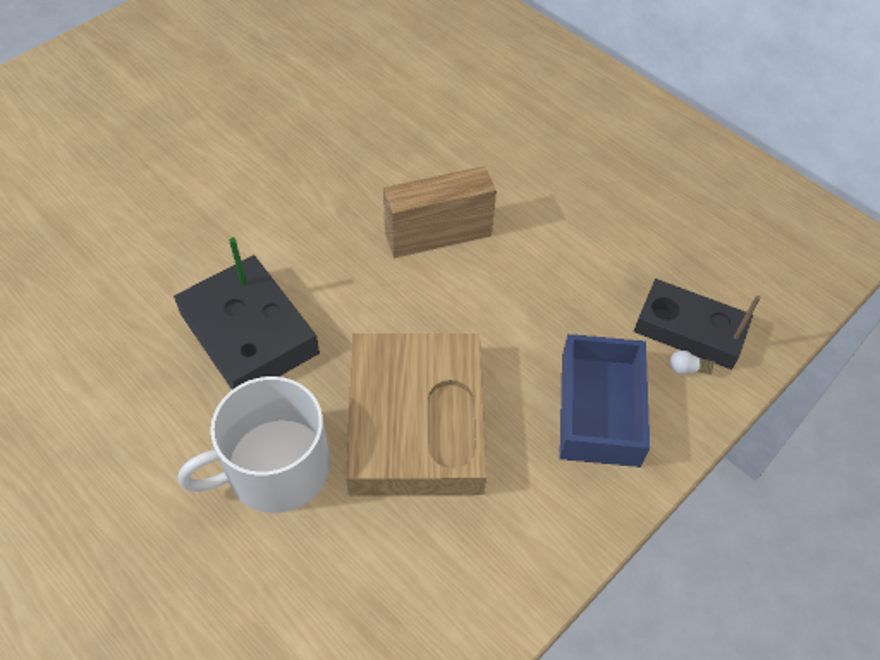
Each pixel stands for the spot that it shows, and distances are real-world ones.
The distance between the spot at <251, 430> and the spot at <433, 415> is 16.7 centimetres.
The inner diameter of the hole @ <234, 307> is 2.1 centimetres.
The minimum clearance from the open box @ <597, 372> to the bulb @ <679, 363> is 2.9 centimetres.
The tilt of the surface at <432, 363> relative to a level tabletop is 0 degrees.
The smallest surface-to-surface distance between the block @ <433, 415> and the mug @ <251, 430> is 1.8 centimetres.
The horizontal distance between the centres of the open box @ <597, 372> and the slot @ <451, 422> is 14.5 centimetres.
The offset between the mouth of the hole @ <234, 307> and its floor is 0.6 centimetres.
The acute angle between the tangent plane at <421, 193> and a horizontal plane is 0 degrees.
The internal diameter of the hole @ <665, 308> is 2.7 centimetres.
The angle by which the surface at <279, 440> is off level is 0 degrees.
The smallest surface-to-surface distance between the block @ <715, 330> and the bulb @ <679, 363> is 0.8 centimetres.
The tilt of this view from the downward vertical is 34 degrees.
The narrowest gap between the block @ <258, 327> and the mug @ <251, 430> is 3.4 centimetres.
